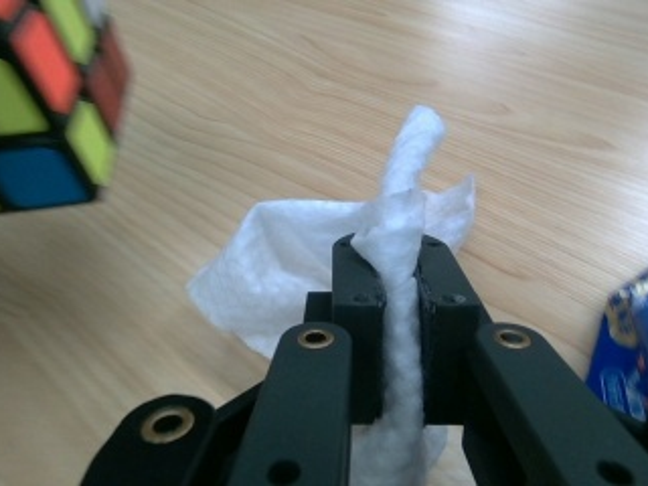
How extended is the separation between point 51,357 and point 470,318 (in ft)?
0.42

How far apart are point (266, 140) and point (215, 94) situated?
5.3 centimetres

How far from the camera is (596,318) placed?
0.14 meters

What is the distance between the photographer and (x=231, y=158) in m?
0.20

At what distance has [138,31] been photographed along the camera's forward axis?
29.5cm

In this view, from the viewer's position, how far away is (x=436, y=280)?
3.21 inches

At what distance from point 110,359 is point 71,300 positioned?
0.03 meters

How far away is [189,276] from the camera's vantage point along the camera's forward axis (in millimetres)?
157

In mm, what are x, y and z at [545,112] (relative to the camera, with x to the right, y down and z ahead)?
(110, -65, 211)

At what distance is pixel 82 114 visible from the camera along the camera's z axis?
0.10 meters

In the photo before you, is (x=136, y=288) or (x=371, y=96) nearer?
(x=136, y=288)

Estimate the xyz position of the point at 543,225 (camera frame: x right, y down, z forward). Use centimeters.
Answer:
(8.4, -0.7, 16.3)

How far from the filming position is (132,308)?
0.489ft

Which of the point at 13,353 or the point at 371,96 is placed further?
the point at 371,96

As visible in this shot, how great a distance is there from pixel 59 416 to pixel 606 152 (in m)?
0.23

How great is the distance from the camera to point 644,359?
114mm

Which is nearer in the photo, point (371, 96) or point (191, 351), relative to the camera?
point (191, 351)

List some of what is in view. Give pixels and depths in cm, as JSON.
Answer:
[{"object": "crumpled white wipe", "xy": [268, 268], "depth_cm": 12.2}]
